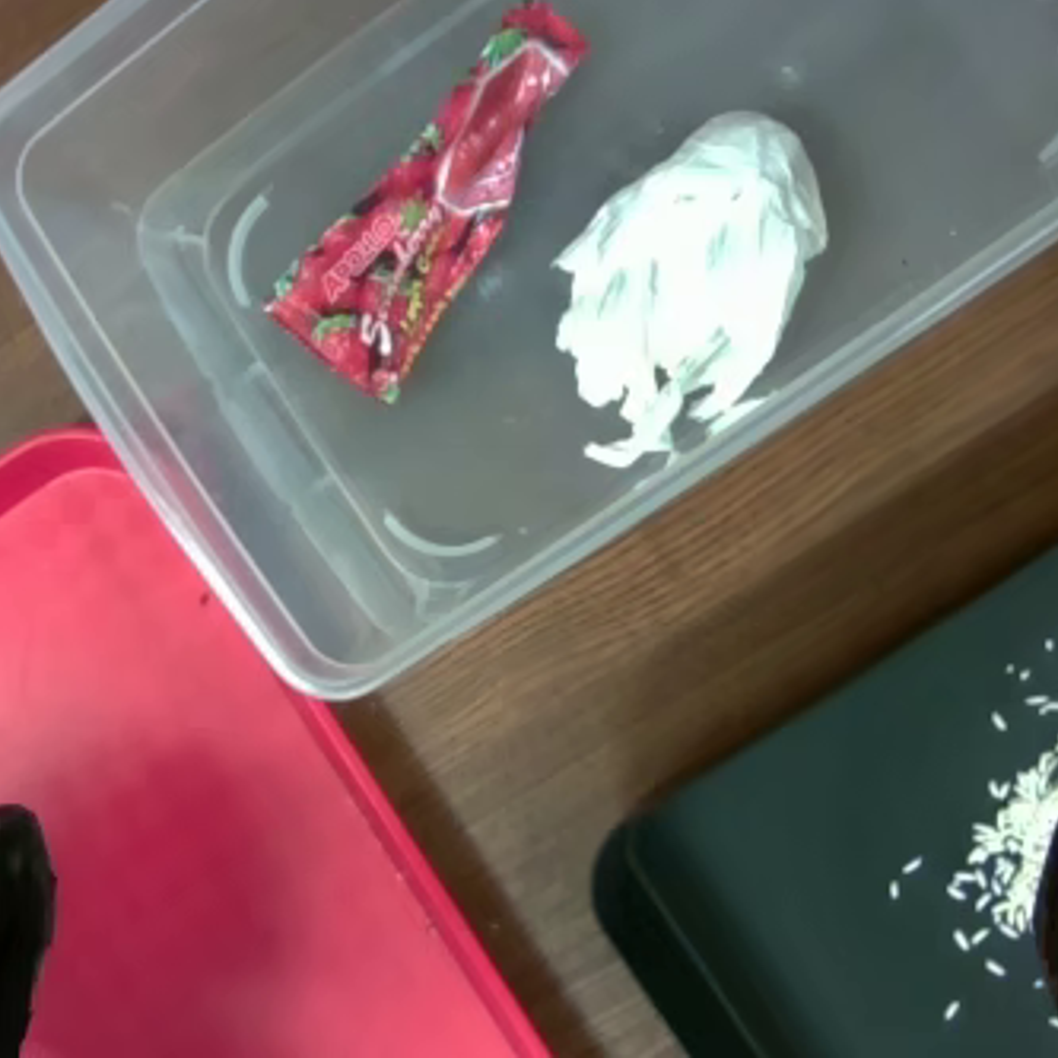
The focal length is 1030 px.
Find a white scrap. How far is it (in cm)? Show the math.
Position in the image: (697, 246)
Edge pixels: (578, 380), (817, 191)
Span in the image = sqrt((817 - 578)^2 + (380 - 191)^2) = 305 px
Physical span ≈ 9.4 cm
Depth = focal length * physical span / span in the image = 1030 * 9.4 / 305 = 31.7 cm
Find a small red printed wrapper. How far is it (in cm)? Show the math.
Position in the image: (366, 293)
Edge pixels: (321, 358), (583, 43)
Span in the image = sqrt((583 - 321)^2 + (358 - 43)^2) = 410 px
Physical span ≈ 13.5 cm
Depth = focal length * physical span / span in the image = 1030 * 13.5 / 410 = 33.9 cm
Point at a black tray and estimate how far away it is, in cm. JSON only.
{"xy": [789, 964], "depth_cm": 34.0}
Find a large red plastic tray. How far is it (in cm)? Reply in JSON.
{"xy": [20, 665], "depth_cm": 37.4}
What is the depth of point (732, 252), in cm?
31.3
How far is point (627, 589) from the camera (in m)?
0.351
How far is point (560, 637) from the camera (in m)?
0.354
